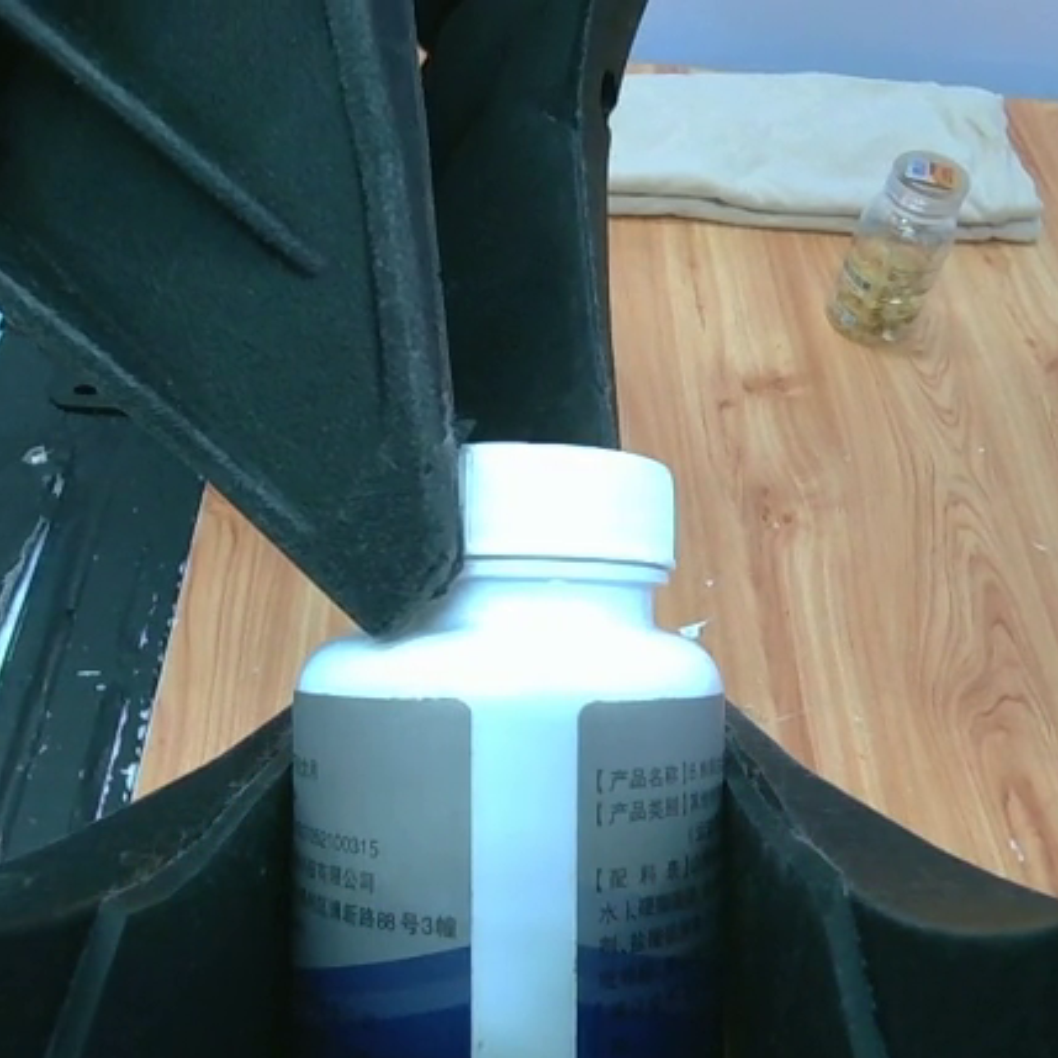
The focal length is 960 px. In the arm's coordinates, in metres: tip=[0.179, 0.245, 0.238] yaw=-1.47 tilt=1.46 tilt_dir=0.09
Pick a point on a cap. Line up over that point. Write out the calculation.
Cap: at (536, 499)
Spot straight below the gripper: (518, 711)
Error right in the picture ~ -0.003 m
Error up in the picture ~ -0.005 m (as if seen from straight overhead; perspective puts the point's pixel above the landing spot)
Picture right, in the arm's axes = (cos(yaw), sin(yaw)) = (cos(-1.47), sin(-1.47)) = (0.101, -0.995)
Picture up, in the arm's axes = (-sin(yaw), cos(yaw)) = (0.995, 0.101)
Move = error right * picture right + error up * picture up = -0.003 * (0.101, -0.995) + (-0.005) * (0.995, 0.101) = (-0.005, 0.002) m
Target = tip + move = (0.179, 0.245) + (-0.005, 0.002) = (0.174, 0.247) m
Distance to move = sqrt((-0.005)**2 + 0.002**2) = 0.005 m
Lined up before the move (within 0.02 m)? 0.005 < 0.02, so yes
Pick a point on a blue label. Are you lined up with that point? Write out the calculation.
Blue label: at (383, 1029)
Spot straight below the gripper: (518, 711)
Error right in the picture ~ -0.014 m
Error up in the picture ~ -0.052 m
Picture right, in the arm's axes = (cos(yaw), sin(yaw)) = (cos(-1.47), sin(-1.47)) = (0.101, -0.995)
Picture up, in the arm's axes = (-sin(yaw), cos(yaw)) = (0.995, 0.101)
Move = error right * picture right + error up * picture up = -0.014 * (0.101, -0.995) + (-0.052) * (0.995, 0.101) = (-0.053, 0.009) m
Target = tip + move = (0.179, 0.245) + (-0.053, 0.009) = (0.126, 0.254) m
Distance to move = sqrt((-0.053)**2 + 0.009**2) = 0.054 m
Lined up (within 0.02 m)? 0.054 >= 0.02, so no
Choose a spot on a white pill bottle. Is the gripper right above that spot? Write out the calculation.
White pill bottle: at (509, 763)
Spot straight below the gripper: (518, 711)
Error right in the picture ~ -0.005 m
Error up in the picture ~ -0.031 m
Picture right, in the arm's axes = (cos(yaw), sin(yaw)) = (cos(-1.47), sin(-1.47)) = (0.101, -0.995)
Picture up, in the arm's axes = (-sin(yaw), cos(yaw)) = (0.995, 0.101)
Move = error right * picture right + error up * picture up = -0.005 * (0.101, -0.995) + (-0.031) * (0.995, 0.101) = (-0.031, 0.002) m
Target = tip + move = (0.179, 0.245) + (-0.031, 0.002) = (0.148, 0.247) m
Distance to move = sqrt((-0.031)**2 + 0.002**2) = 0.031 m
Lined up (within 0.02 m)? 0.031 >= 0.02, so no
